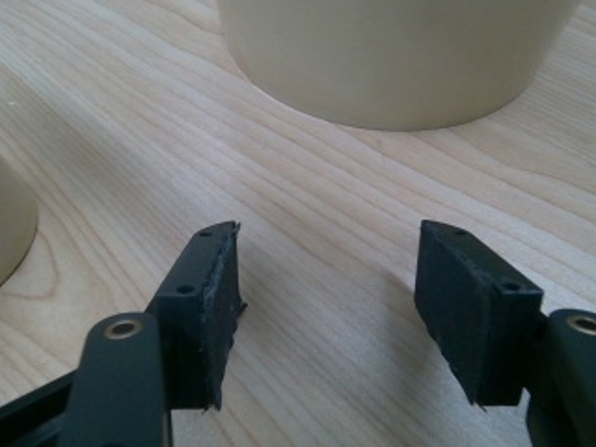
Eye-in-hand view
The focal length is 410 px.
Farther one, pixel (x=66, y=179) or pixel (x=308, y=388)?
A. pixel (x=308, y=388)
B. pixel (x=66, y=179)

B. pixel (x=66, y=179)

Pixel (x=520, y=41) — depth?
A. 121 mm
B. 80 mm

A. 121 mm

I need to know if the cream container at (x=403, y=56) is closer than 92 mm to the camera.
A. No
B. Yes

A. No

Estimate the distance from the camera to pixel (x=384, y=300).
A. 163 mm
B. 109 mm
C. 74 mm

B. 109 mm

Is pixel (x=112, y=230) nearer than 300 mm to the camera or not?
A. No
B. Yes

B. Yes

